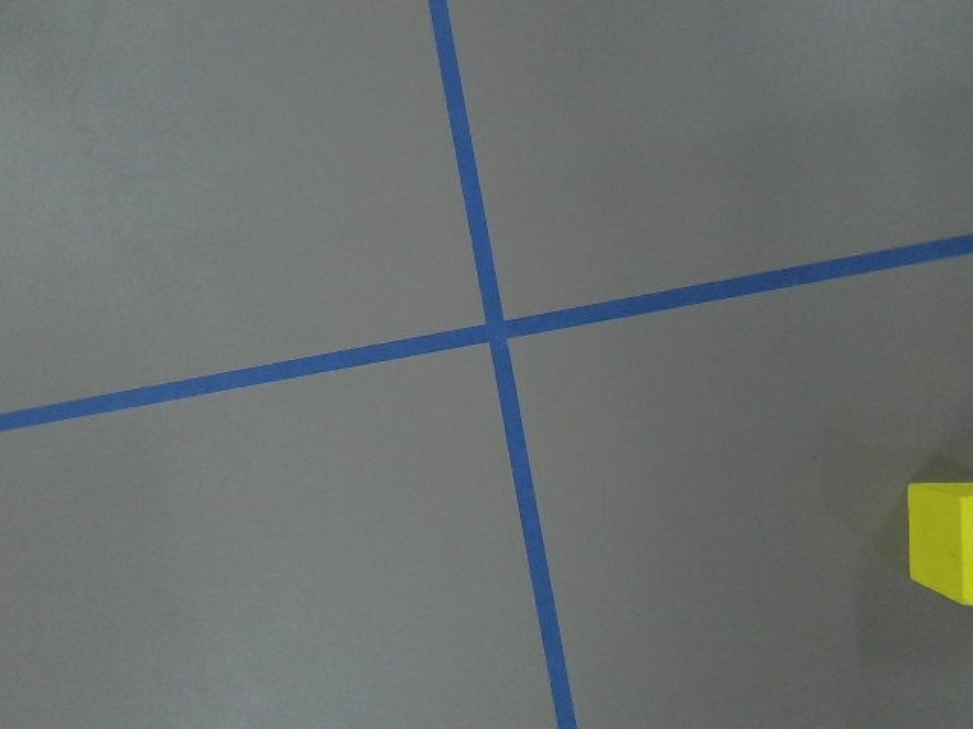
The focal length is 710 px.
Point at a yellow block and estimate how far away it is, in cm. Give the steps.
Pixel: (940, 508)
Endpoints: (940, 483), (940, 591)
Span in pixels = 591 − 483 = 108 px
True span ≈ 5.1 cm
Distance = focal length × true span / span in pixels = 710 × 5.1 / 108 = 33.5 cm
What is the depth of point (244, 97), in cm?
39.9
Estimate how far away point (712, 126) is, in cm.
37.8
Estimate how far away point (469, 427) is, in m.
0.39
